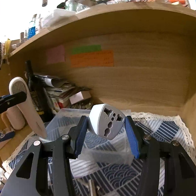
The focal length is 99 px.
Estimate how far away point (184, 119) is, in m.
0.297
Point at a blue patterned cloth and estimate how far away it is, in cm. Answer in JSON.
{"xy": [159, 129], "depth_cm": 29.8}
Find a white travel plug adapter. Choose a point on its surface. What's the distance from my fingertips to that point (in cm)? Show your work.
Where the fingertips would meet: pixel (106, 121), depth ≈ 12.9 cm
White travel plug adapter: pixel (106, 124), depth ≈ 10.4 cm
Forward = object depth − fingertip depth = 10.4 − 12.9 = -2.5 cm
Right of the fingertips ≈ 0.0 cm
Down from the fingertips ≈ -0.4 cm
Straight-line distance = √(forward² + right² + down²) = √((-2.5)² + 0.0² + (-0.4)²) = 2.5 cm
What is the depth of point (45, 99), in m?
0.380
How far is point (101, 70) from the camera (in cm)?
39.3
